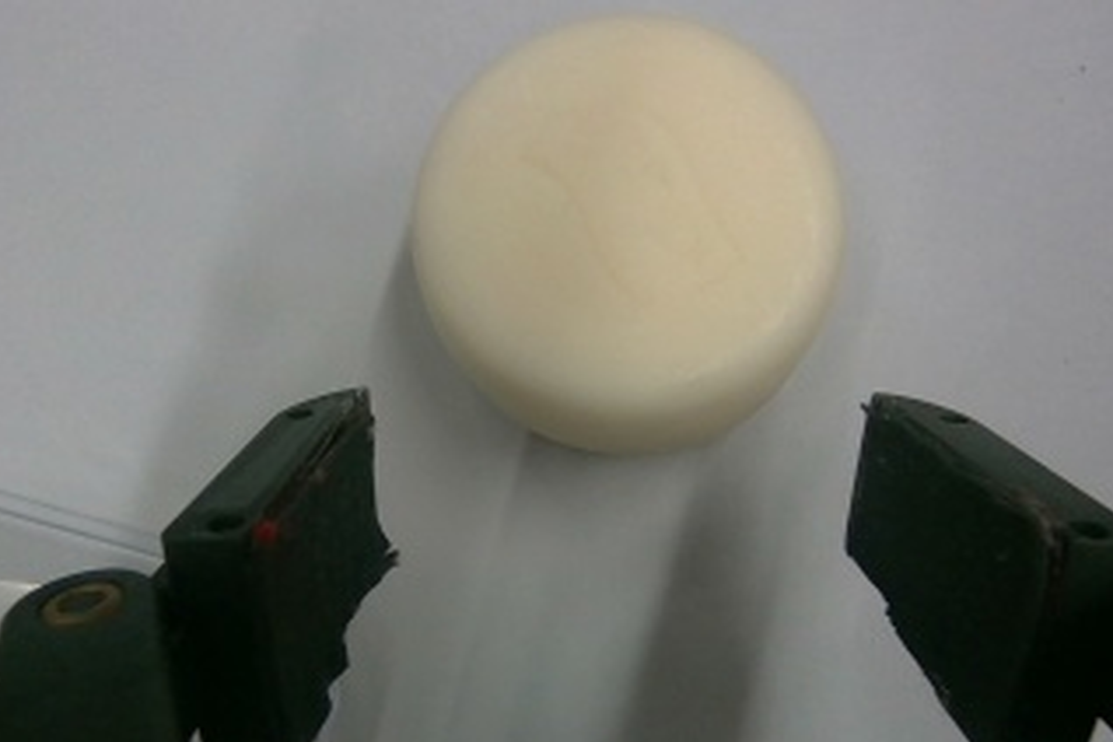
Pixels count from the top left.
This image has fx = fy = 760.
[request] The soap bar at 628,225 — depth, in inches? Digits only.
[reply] 4.2
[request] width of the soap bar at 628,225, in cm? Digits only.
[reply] 6.4
